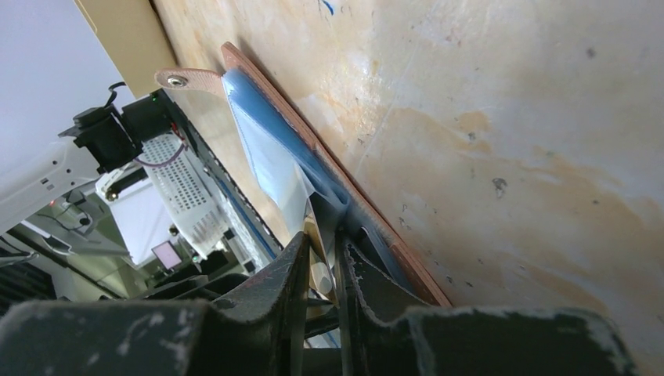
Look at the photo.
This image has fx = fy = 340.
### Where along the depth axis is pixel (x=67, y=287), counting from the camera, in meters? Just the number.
3.908

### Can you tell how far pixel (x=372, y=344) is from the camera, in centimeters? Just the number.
4.7

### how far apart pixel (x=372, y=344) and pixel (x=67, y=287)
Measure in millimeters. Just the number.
5071

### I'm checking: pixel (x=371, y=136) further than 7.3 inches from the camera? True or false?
false

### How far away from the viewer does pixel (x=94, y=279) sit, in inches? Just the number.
173.9

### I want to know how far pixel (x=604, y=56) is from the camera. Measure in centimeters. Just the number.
3.8

